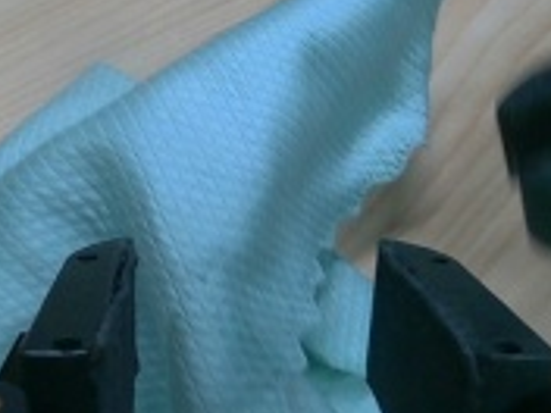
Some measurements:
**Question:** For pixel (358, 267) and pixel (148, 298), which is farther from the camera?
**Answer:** pixel (358, 267)

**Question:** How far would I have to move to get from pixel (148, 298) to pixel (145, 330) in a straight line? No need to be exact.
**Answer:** 7mm

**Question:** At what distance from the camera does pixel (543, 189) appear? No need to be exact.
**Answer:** 124mm

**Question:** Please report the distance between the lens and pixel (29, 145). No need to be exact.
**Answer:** 157mm

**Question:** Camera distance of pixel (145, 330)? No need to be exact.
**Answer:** 105mm

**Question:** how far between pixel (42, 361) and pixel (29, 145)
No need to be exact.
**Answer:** 101mm

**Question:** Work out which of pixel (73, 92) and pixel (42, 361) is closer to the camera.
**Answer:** pixel (42, 361)

